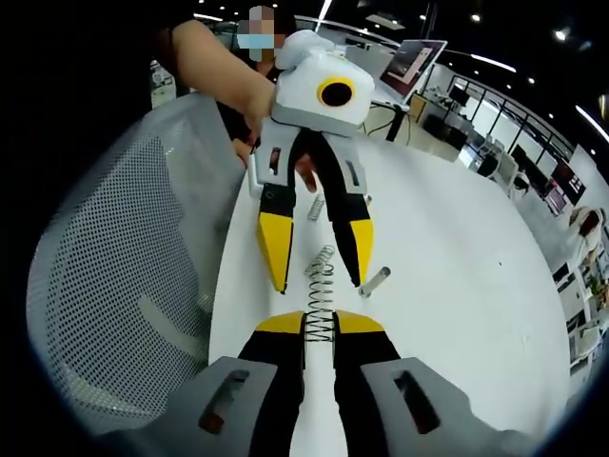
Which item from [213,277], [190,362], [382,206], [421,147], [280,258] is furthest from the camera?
[421,147]

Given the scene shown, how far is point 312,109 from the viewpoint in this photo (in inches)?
5.19

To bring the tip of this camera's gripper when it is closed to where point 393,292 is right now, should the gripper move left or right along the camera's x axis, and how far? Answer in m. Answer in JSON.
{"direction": "right", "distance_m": 0.106}

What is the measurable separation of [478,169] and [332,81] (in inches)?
196.63

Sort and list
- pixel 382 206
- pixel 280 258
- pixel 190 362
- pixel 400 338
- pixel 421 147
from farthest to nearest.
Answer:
pixel 421 147 > pixel 382 206 > pixel 400 338 > pixel 190 362 > pixel 280 258

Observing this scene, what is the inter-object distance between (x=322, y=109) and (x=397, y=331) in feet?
0.82

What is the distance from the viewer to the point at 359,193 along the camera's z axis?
0.511 feet

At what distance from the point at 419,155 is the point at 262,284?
0.66m

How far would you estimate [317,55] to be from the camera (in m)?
0.10

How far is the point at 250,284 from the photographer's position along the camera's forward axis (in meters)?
0.22

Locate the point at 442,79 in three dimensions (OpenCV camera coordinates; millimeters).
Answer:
(3537, -4003, 3537)

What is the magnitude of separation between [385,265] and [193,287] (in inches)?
10.19

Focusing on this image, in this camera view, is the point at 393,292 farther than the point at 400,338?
Yes

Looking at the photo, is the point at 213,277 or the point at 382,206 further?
the point at 382,206

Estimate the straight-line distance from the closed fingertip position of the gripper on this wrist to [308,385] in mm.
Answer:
103

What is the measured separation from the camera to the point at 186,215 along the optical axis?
213mm

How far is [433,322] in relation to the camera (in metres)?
0.22

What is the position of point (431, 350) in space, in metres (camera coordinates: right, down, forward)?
(0.157, 0.165, 0.195)

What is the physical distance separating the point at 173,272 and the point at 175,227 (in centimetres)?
5.2

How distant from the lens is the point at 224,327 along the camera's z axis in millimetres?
180

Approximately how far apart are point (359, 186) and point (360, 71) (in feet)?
0.30

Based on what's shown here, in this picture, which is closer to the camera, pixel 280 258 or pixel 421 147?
pixel 280 258

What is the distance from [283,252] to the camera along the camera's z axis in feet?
0.41

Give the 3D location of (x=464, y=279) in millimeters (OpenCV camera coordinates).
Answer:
(281, 98, 285)

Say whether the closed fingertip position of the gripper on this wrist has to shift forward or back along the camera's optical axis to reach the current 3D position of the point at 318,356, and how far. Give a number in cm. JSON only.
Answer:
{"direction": "forward", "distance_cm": 5.4}

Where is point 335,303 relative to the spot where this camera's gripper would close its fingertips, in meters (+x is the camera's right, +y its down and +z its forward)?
(0.023, 0.029, 0.100)

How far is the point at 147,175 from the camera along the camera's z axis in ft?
0.52
